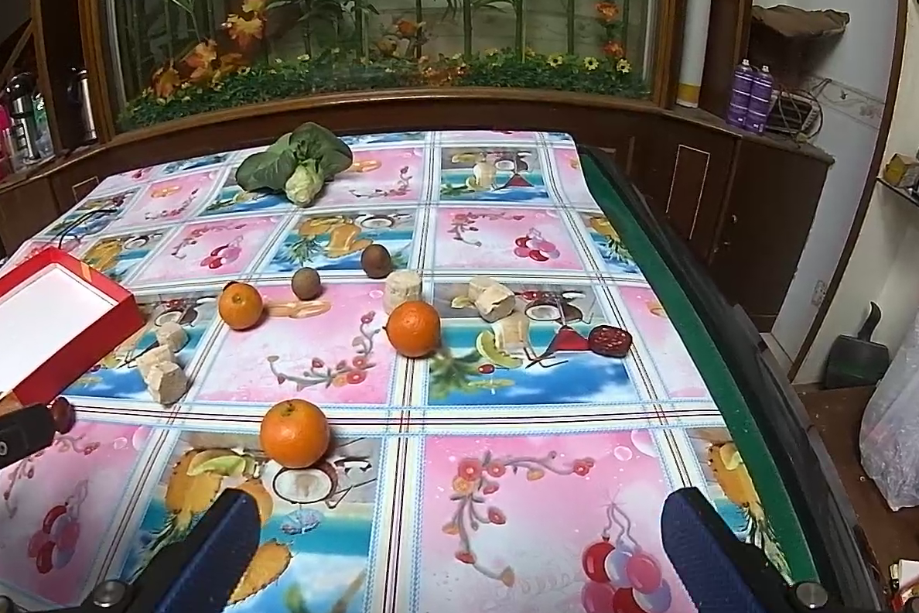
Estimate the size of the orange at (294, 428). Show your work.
Physical span ≈ 3.3 cm
Endpoints: (294, 398), (294, 467)
Apparent span = 467 − 398 = 69 px
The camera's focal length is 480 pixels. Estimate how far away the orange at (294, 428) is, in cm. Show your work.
Depth = focal length × physical span ÷ apparent span = 480 × 3.3 ÷ 69 = 23.0 cm
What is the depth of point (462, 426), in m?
0.249
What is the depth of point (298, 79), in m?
1.173
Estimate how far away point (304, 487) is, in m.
0.217
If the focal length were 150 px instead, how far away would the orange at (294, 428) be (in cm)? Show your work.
Depth = focal length × physical span ÷ apparent span = 150 × 3.3 ÷ 69 = 7.2 cm
